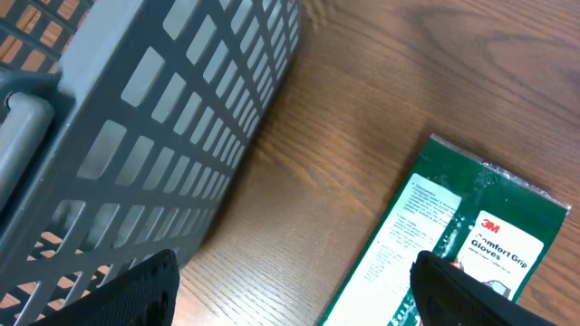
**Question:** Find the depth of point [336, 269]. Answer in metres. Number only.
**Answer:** 0.323

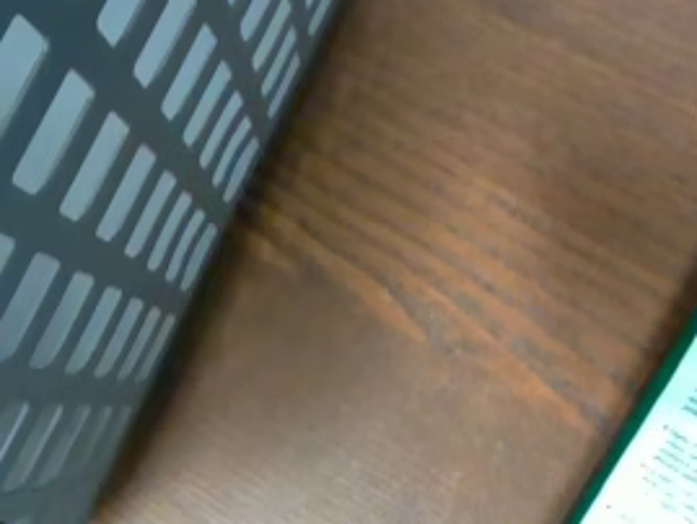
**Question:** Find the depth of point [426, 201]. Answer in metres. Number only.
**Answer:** 0.358

